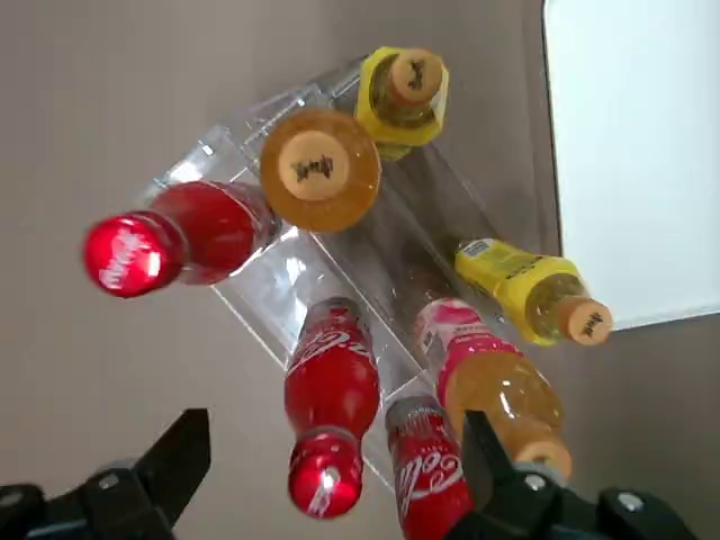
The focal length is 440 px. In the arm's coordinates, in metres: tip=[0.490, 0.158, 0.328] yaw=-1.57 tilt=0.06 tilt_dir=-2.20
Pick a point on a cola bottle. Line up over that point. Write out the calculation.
Cola bottle: at (331, 381)
Spot straight below the gripper: (341, 348)
Gap right in the picture ≈ -0.005 m
Gap up in the picture ≈ -0.008 m
Picture right, in the arm's axes = (cos(yaw), sin(yaw)) = (cos(-1.57), sin(-1.57)) = (0.001, -1.000)
Picture up, in the arm's axes = (-sin(yaw), cos(yaw)) = (1.000, 0.001)
Move = gap right × picture right + gap up × picture up = -0.005 × (0.001, -1.000) + (-0.008) × (1.000, 0.001) = (-0.008, 0.005) m
Target = tip + move = (0.490, 0.158) + (-0.008, 0.005) = (0.482, 0.163) m
Distance to move = √((-0.008)² + 0.005²) = 0.009 m
Lined up to begin with (within 0.02 m)? 0.009 < 0.02, so yes
